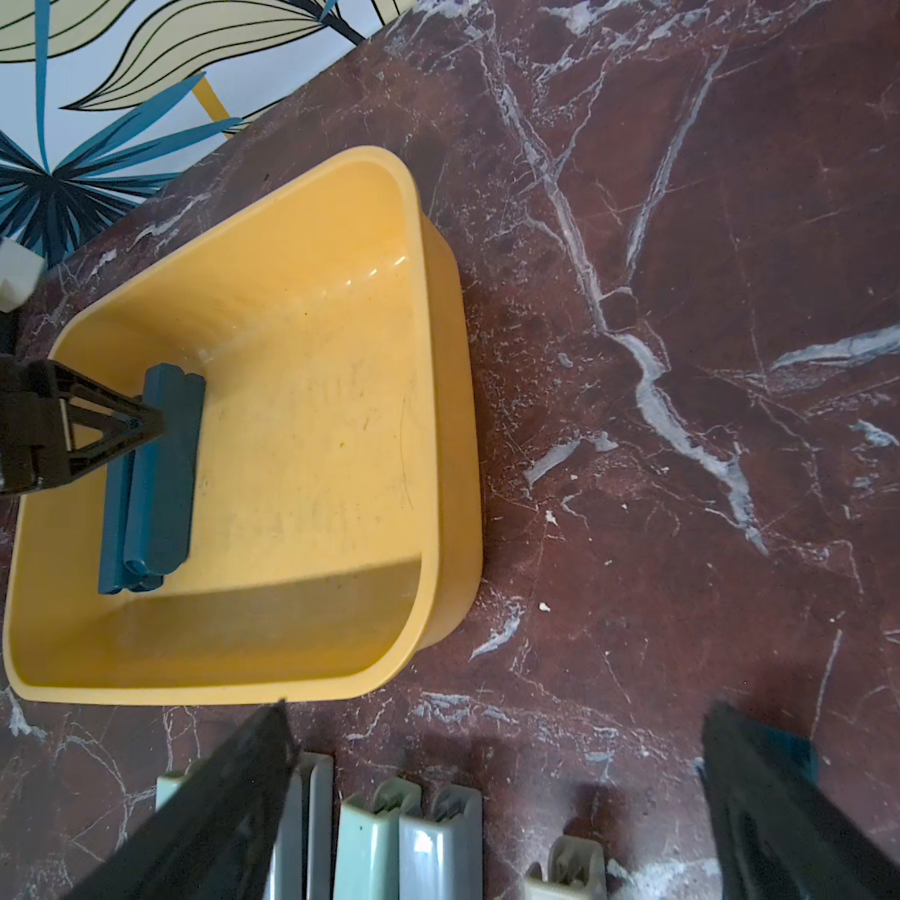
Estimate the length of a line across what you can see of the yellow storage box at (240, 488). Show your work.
Real size ≈ 25.1 cm
Edges: (236, 215), (244, 702)
Size in the image = √((244 - 236)² + (702 - 215)²) = 487 px
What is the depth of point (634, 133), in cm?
27.1
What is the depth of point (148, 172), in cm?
52.4
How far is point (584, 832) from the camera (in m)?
0.220
